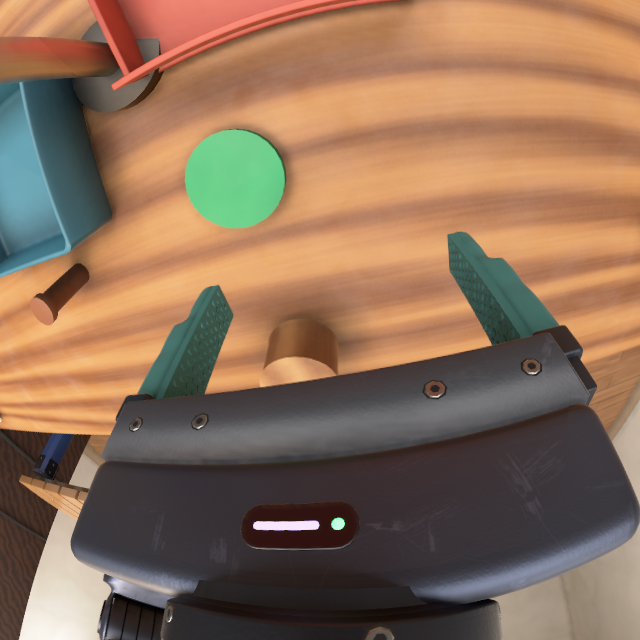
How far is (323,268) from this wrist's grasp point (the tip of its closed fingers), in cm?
7.4

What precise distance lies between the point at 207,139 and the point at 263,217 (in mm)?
61

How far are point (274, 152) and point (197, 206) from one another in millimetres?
61

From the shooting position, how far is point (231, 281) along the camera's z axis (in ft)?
0.761

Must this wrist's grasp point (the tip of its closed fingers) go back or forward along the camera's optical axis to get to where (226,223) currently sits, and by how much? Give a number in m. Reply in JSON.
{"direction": "forward", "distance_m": 0.045}

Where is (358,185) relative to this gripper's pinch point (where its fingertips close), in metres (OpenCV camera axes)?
(0.018, -0.062, 0.037)

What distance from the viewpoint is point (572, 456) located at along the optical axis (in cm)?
3.7

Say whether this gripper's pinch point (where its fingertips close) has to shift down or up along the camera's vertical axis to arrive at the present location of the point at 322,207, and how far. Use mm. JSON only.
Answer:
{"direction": "up", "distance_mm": 51}

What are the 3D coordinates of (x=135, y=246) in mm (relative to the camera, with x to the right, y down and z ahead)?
(-140, -56, 214)

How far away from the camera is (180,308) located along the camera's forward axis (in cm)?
24.8

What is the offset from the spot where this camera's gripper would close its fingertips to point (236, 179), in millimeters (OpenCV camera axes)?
(-57, -64, 28)

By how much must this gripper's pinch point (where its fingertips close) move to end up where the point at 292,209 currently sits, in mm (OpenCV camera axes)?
(-24, -50, 47)

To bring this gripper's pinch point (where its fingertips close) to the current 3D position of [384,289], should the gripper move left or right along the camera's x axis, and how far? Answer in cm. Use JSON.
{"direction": "right", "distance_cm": 4.1}

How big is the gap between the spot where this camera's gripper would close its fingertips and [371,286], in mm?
86

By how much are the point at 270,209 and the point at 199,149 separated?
59 millimetres

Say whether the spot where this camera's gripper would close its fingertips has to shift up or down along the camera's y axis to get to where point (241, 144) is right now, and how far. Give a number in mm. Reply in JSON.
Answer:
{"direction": "up", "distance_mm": 81}

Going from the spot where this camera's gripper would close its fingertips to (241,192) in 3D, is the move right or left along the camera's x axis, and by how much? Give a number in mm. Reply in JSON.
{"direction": "left", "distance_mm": 54}

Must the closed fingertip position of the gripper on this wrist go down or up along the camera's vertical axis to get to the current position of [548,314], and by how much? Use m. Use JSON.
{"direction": "down", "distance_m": 0.019}

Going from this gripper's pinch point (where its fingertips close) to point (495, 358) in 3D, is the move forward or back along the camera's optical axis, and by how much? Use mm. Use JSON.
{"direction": "back", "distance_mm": 92}

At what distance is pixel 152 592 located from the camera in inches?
15.07
